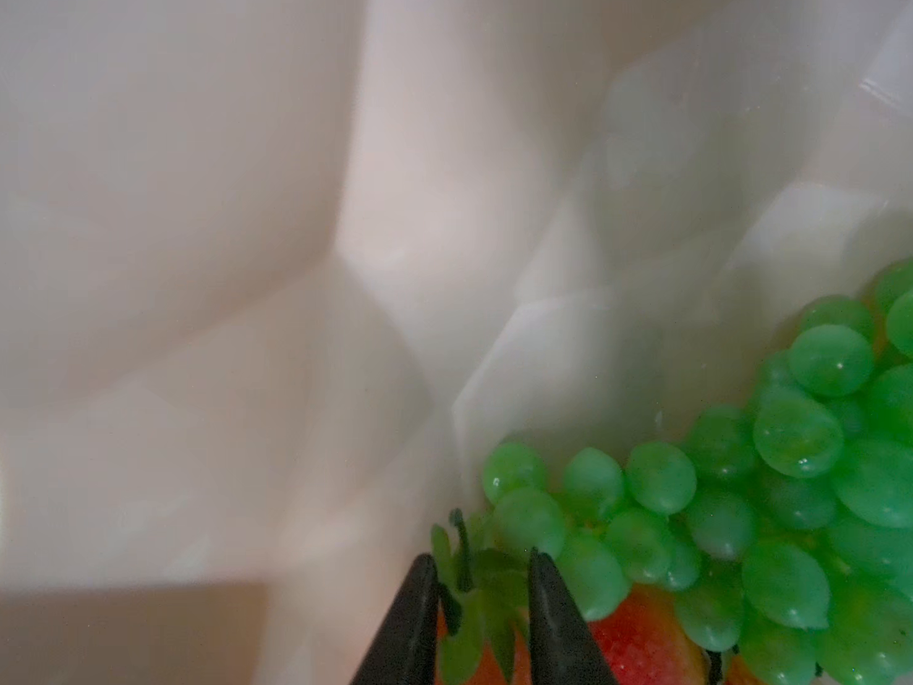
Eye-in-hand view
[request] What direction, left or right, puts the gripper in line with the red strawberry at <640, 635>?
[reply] right
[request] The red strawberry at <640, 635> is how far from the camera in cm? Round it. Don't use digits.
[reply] twelve centimetres
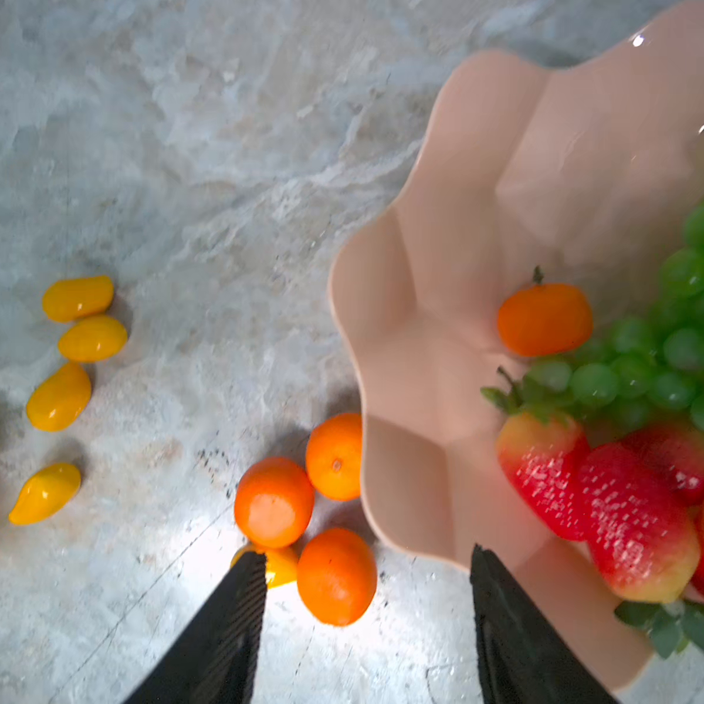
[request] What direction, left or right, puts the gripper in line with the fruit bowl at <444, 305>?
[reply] right
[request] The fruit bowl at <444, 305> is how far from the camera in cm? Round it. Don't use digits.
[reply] twenty-one centimetres
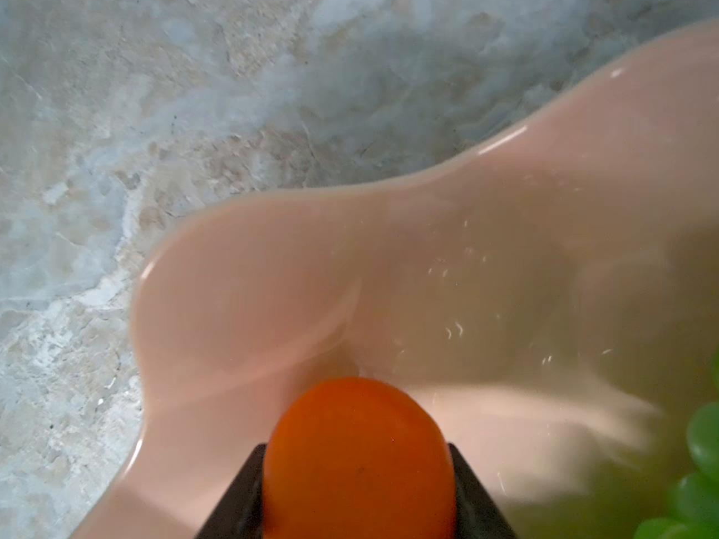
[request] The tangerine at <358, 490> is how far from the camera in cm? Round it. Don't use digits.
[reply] seven centimetres
